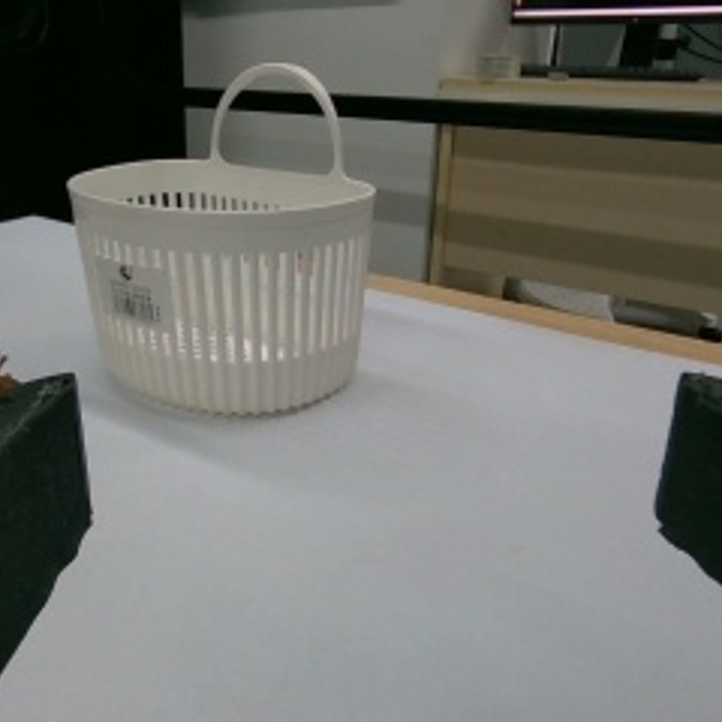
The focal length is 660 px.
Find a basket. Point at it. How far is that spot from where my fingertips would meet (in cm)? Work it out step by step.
Where the fingertips would meet: at (366, 398), depth ~ 11.2 cm
Basket: at (224, 248), depth ~ 27.3 cm
Ahead = object depth - fingertip depth = 27.3 - 11.2 = 16.1 cm
Right of the fingertips ~ -4.6 cm
Down from the fingertips ~ -5.3 cm
Total distance = sqrt(ahead**2 + right**2 + down**2) = sqrt(16.1**2 + (-4.6)**2 + (-5.3)**2) = 17.6 cm
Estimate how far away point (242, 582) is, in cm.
21.6
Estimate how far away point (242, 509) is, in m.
0.250
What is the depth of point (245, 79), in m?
0.354
